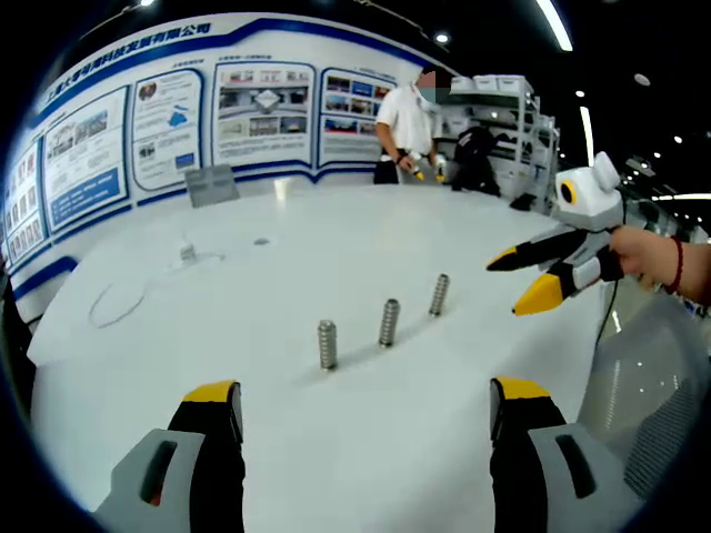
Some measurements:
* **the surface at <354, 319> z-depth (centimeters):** 29
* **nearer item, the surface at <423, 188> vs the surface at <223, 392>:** surface at <223, 392>
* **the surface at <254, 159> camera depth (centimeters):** 181
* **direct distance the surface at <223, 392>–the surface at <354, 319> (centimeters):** 21
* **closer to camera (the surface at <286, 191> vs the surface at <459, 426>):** surface at <459, 426>
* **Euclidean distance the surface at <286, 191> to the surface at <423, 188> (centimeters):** 92
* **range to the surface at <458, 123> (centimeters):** 213
